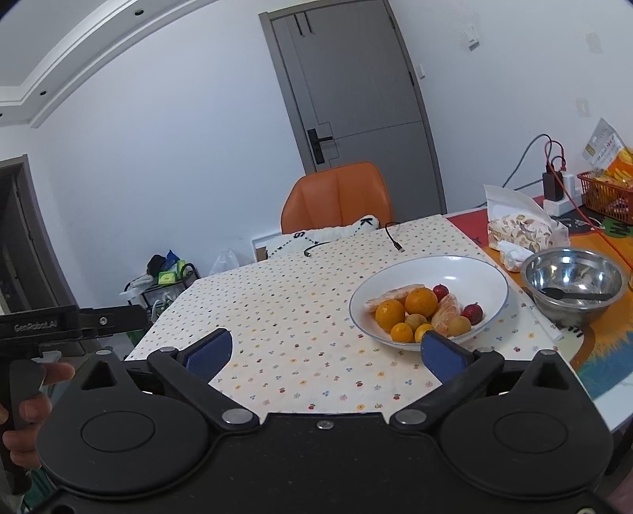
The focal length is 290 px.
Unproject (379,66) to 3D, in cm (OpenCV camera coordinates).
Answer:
(35.3, -127.1, 160.5)

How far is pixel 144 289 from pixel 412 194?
2.08 metres

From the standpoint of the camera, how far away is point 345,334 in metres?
0.39

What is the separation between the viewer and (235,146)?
179.7 centimetres

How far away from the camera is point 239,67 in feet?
5.25

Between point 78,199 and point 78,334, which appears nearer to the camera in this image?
point 78,334

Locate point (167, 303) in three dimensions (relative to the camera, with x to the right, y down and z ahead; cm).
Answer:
(-111.2, 30.3, 186.6)

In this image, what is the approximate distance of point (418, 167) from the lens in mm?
1849

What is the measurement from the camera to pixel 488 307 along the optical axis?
31.3cm

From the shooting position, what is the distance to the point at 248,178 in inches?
73.95

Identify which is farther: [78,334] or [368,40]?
[368,40]

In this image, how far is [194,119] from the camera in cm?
171.4

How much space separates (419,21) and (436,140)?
78.9cm

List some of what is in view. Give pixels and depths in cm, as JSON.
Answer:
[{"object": "fruits", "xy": [424, 310], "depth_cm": 33.9}, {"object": "table", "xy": [300, 308], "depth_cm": 48.8}, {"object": "white bowl", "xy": [475, 273], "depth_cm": 37.5}]

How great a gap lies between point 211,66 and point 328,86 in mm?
823

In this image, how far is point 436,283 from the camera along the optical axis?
41.4 cm

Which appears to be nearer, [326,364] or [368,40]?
[326,364]

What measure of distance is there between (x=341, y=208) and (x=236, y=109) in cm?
115.1
